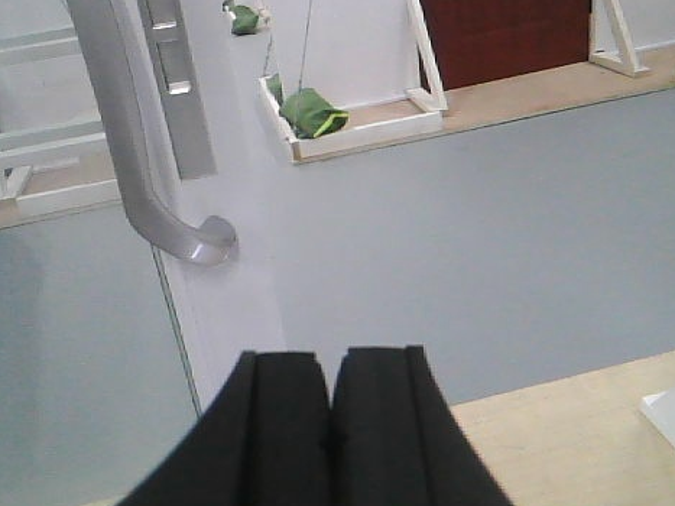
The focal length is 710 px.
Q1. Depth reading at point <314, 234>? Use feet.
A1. 7.3 ft, roughly.

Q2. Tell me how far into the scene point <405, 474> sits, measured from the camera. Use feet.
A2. 0.3 ft.

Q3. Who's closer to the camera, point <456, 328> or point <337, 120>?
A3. Going with point <456, 328>.

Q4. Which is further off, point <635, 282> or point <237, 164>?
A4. Farther: point <635, 282>

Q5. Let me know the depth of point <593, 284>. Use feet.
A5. Somewhere near 5.8 ft.

